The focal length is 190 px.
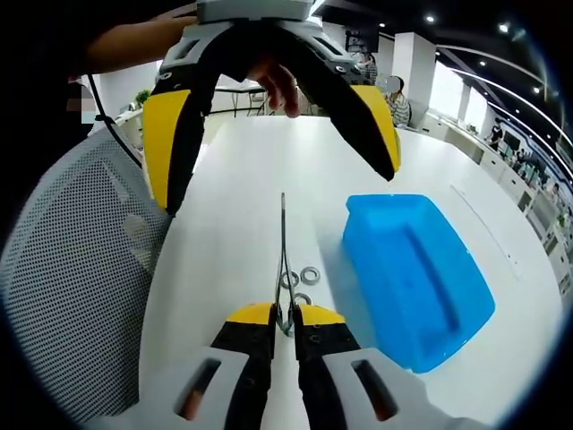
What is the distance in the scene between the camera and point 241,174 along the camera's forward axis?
303mm

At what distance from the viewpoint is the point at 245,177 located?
0.295 meters

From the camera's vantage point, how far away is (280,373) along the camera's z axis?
10.8 cm

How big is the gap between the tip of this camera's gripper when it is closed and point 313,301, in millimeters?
36

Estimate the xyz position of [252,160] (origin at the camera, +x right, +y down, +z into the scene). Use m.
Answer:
(-0.066, -0.109, 0.340)

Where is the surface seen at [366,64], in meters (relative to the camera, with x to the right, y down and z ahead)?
(0.819, -1.605, 1.354)

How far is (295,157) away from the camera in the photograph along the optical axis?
356 millimetres

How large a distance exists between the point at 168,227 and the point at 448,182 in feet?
1.969

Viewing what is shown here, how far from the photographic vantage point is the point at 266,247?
7.77 inches

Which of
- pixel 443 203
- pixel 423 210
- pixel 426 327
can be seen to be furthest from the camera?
pixel 443 203

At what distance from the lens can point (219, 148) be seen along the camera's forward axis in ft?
1.270

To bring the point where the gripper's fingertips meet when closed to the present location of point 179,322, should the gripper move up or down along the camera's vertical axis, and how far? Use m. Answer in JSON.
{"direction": "down", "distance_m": 0.029}

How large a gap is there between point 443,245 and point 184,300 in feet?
0.911

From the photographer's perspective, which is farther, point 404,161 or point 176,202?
point 404,161

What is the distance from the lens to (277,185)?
11.04 inches

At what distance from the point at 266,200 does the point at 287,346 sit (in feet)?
0.600

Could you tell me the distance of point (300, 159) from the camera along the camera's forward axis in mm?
351

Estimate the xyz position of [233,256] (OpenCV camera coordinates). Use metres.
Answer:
(-0.056, 0.039, 0.187)

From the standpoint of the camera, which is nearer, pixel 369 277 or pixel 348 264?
pixel 369 277

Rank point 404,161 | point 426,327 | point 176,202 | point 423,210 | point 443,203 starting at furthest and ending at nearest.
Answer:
point 404,161, point 443,203, point 423,210, point 426,327, point 176,202

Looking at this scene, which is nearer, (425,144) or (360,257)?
(360,257)

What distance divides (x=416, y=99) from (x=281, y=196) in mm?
4577

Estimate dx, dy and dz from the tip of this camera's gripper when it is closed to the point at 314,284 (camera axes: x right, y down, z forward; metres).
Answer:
(0.021, -0.001, 0.042)

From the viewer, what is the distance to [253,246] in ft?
0.646

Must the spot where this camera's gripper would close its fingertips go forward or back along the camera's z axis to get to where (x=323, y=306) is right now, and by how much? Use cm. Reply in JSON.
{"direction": "forward", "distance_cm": 2.6}

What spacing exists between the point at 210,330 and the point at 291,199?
18.9cm

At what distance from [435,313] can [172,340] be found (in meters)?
0.251
